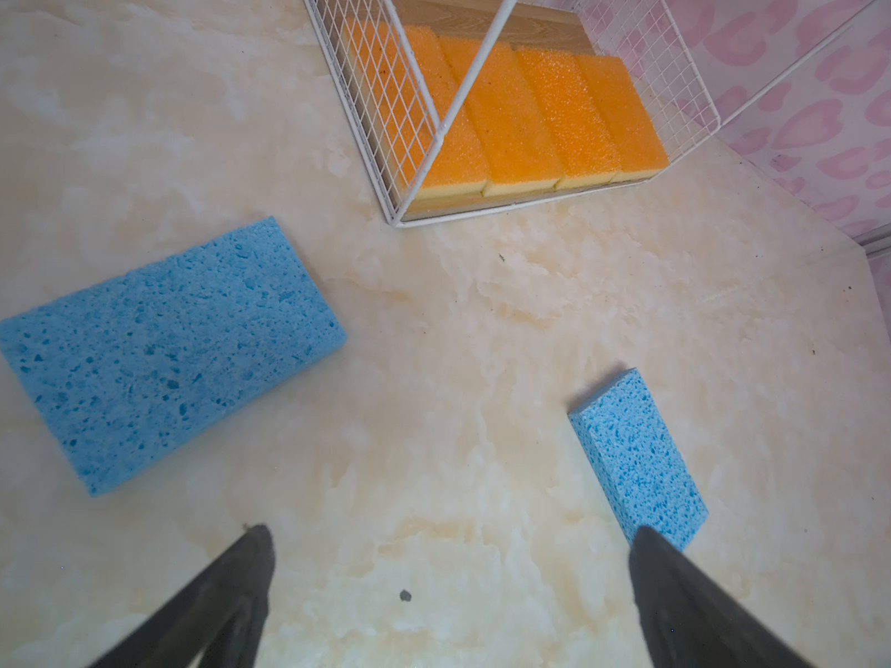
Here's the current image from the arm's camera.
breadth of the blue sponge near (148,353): 0.08 m
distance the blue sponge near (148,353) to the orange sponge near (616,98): 0.41 m
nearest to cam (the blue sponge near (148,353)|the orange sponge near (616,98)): the blue sponge
